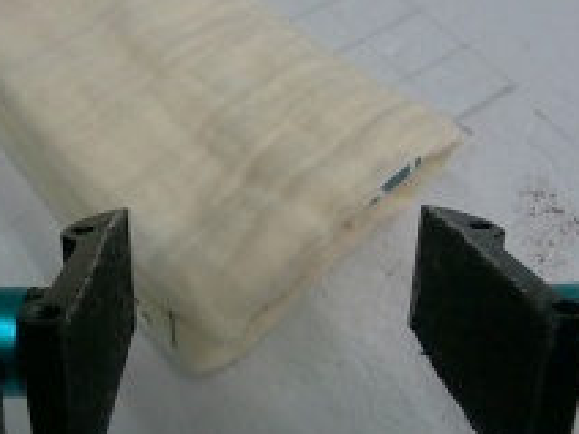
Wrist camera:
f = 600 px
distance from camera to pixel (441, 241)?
about 4 inches
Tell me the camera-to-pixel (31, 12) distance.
about 6 inches
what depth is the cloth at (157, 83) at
about 6 inches
